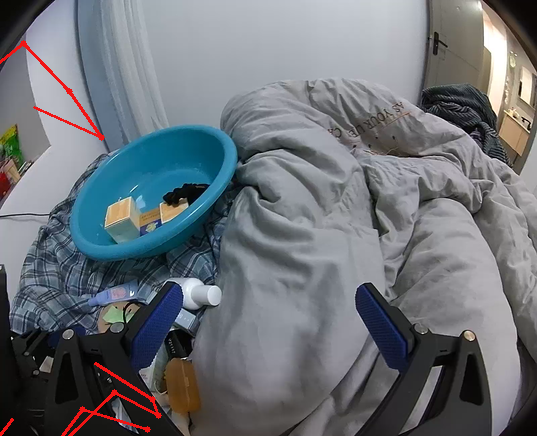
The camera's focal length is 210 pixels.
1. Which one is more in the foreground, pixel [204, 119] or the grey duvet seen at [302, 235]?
Between pixel [204, 119] and the grey duvet seen at [302, 235], the lens is nearest to the grey duvet seen at [302, 235].
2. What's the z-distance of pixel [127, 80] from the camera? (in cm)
The distance from the camera to pixel [127, 80] comes out to 55.0 centimetres.
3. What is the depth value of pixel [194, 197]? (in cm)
Pixel [194, 197] has a depth from the camera of 33.0 centimetres.
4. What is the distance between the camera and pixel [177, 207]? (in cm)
From where the picture was taken, pixel [177, 207] is about 31.6 centimetres away.
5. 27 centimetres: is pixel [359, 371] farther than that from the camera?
no
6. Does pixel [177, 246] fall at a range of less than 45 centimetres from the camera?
yes
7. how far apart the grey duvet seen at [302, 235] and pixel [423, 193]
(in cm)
The distance separating the grey duvet seen at [302, 235] and pixel [423, 193] is roughly 23.2 centimetres.
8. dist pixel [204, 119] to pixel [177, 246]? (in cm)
Taking depth into account, pixel [204, 119] and pixel [177, 246] are 130.2 centimetres apart.
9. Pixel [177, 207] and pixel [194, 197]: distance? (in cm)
The straight-line distance between pixel [177, 207] and pixel [194, 197] is 3.3 centimetres.
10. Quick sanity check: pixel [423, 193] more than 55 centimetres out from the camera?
no
